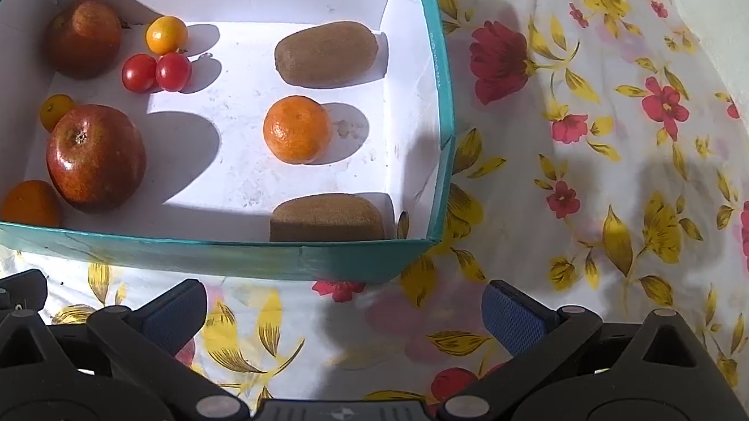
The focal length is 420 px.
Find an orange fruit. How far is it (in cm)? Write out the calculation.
Pixel: (297, 124)
Endpoints: (262, 129), (330, 129)
Size in the image = 330 - 262 = 68 px
True size ≈ 4.4 cm
Distance = focal length × true size / size in the image = 420 × 4.4 / 68 = 27.2 cm
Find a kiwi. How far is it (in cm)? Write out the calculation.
Pixel: (319, 218)
Endpoints: (270, 219), (381, 216)
Size in the image = √((381 - 270)² + (219 - 216)²) = 111 px
True size ≈ 6.6 cm
Distance = focal length × true size / size in the image = 420 × 6.6 / 111 = 25.0 cm
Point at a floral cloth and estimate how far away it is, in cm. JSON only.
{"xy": [608, 187], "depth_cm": 30.1}
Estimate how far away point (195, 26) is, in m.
0.32
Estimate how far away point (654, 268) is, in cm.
28.2
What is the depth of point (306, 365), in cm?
24.3
